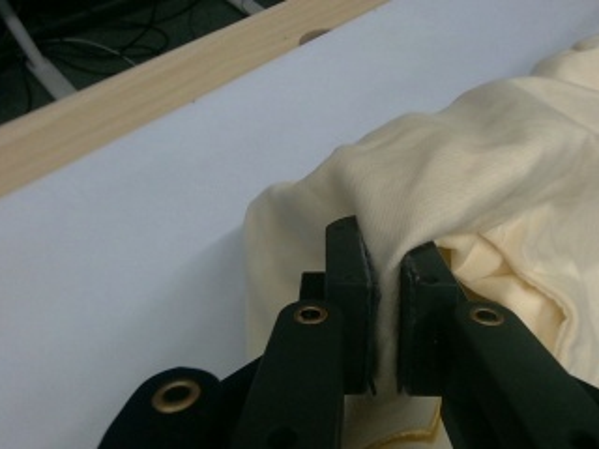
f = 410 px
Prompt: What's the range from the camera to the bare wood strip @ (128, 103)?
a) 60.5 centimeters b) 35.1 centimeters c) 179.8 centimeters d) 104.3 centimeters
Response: b)

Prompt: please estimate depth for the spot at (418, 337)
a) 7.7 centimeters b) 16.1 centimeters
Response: a)

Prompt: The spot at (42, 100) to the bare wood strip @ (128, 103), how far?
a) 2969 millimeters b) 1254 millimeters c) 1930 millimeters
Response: b)

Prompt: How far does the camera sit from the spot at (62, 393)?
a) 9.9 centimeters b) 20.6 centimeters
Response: b)

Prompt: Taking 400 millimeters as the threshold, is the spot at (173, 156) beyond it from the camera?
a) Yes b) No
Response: b)

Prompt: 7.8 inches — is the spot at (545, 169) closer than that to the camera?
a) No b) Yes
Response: b)

